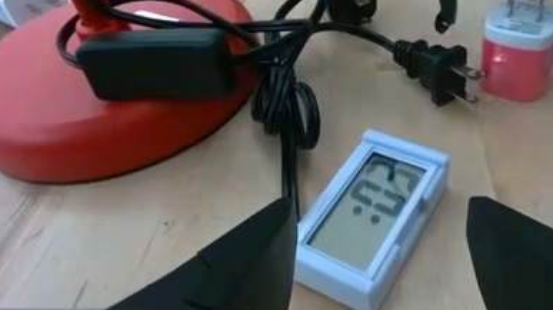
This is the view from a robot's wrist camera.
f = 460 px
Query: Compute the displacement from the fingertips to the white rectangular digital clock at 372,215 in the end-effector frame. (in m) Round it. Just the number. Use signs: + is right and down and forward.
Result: +0.00, +0.02, +0.04
